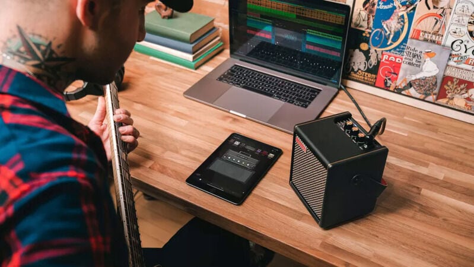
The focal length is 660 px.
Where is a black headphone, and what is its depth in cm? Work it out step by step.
Pixel: (94, 88)
Edge pixels: (64, 98), (124, 73)
Size in pixels = √((124 − 64)² + (98 − 73)²) = 65 px
True size ≈ 17.8 cm
Distance = focal length × true size / size in pixels = 660 × 17.8 / 65 = 180.7 cm
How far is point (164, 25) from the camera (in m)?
1.966
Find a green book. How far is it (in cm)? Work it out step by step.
Pixel: (180, 59)
Edge pixels: (133, 48), (220, 51)
Size in pixels = √((220 − 133)² + (51 − 48)²) = 87 px
True size ≈ 26.2 cm
Distance = focal length × true size / size in pixels = 660 × 26.2 / 87 = 198.8 cm
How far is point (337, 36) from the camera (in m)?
1.778
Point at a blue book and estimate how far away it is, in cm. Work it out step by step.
Pixel: (181, 44)
Edge pixels: (145, 40), (218, 35)
Size in pixels = √((218 − 145)² + (40 − 35)²) = 73 px
True size ≈ 22.1 cm
Distance = focal length × true size / size in pixels = 660 × 22.1 / 73 = 199.8 cm
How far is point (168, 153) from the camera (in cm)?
165.6
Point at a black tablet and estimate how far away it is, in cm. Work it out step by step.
Pixel: (235, 168)
Edge pixels: (197, 187), (275, 147)
Size in pixels = √((275 − 197)² + (187 − 147)²) = 88 px
True size ≈ 21.5 cm
Distance = focal length × true size / size in pixels = 660 × 21.5 / 88 = 161.2 cm
